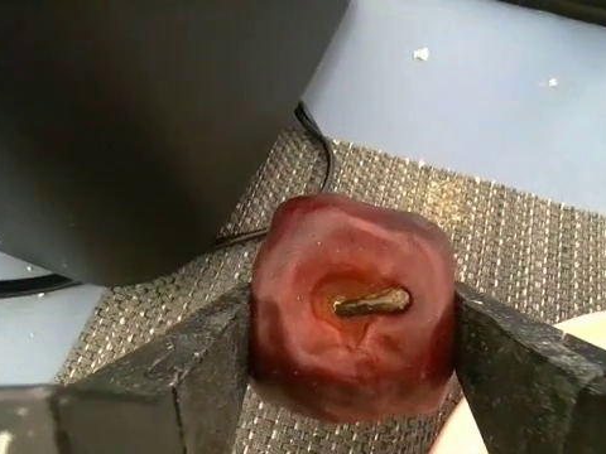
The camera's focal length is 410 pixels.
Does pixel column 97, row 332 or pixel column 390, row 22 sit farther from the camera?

pixel column 390, row 22

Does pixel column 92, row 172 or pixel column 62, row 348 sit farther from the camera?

pixel column 62, row 348

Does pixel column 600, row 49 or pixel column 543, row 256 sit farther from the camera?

pixel column 600, row 49

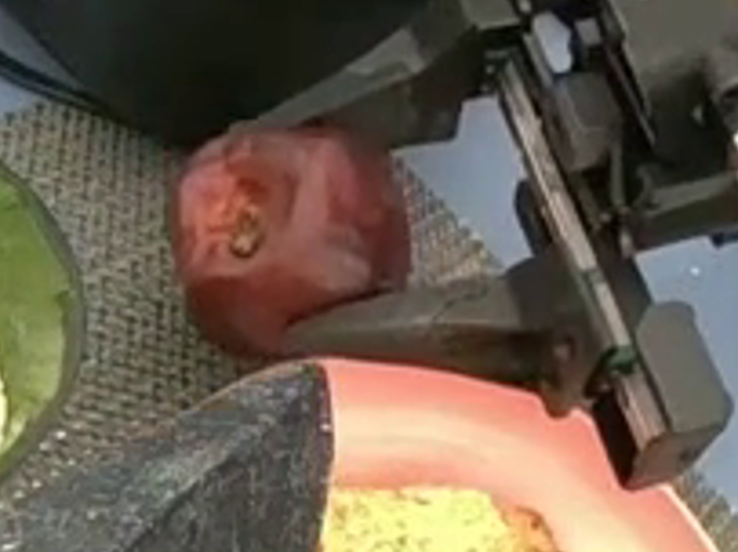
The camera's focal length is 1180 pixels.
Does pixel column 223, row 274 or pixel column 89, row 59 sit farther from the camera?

pixel column 89, row 59

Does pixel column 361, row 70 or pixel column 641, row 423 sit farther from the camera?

pixel column 361, row 70

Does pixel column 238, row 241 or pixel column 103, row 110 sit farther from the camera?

pixel column 103, row 110

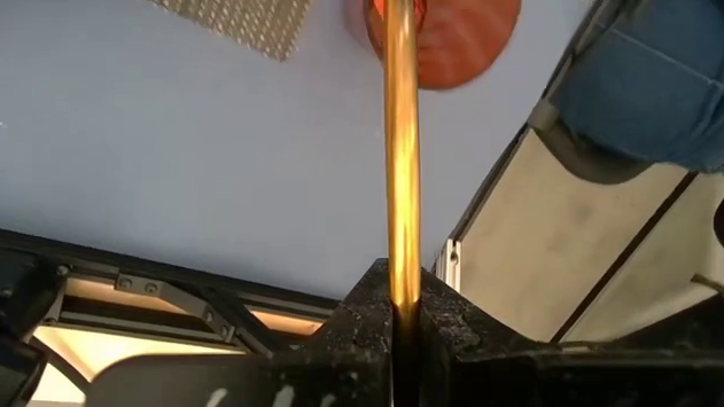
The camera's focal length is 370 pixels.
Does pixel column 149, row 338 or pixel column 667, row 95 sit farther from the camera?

pixel column 667, row 95

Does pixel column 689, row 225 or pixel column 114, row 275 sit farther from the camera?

pixel column 689, row 225

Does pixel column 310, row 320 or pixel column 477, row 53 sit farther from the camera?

pixel column 310, row 320

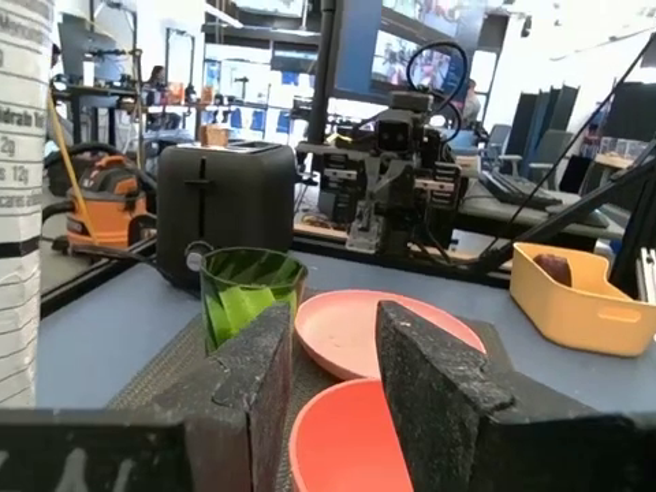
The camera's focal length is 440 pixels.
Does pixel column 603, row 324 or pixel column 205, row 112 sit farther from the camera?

pixel column 205, row 112

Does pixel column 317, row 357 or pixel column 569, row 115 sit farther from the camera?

pixel column 569, row 115

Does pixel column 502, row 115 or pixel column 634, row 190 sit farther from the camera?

pixel column 502, row 115

